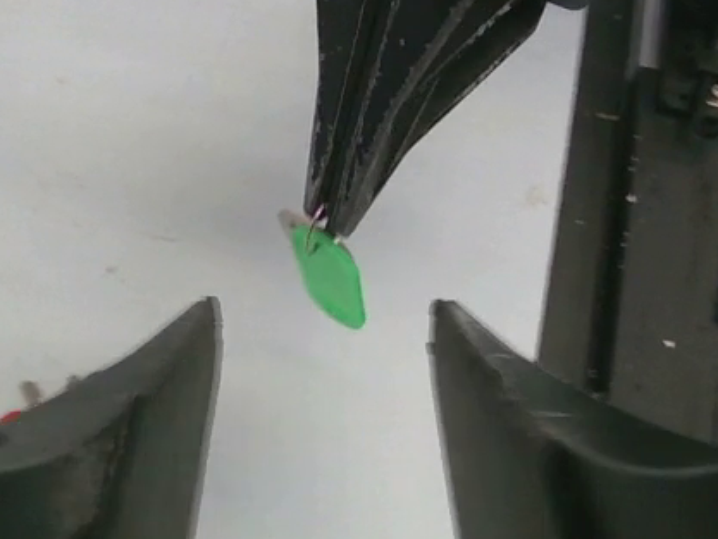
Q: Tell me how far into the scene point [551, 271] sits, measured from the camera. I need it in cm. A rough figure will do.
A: 41 cm
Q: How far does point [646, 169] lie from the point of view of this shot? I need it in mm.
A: 423 mm
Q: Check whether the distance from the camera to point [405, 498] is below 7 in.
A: No
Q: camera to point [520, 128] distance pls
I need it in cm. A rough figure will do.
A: 43 cm
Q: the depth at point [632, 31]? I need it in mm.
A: 471 mm
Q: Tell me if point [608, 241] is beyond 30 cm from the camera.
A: Yes
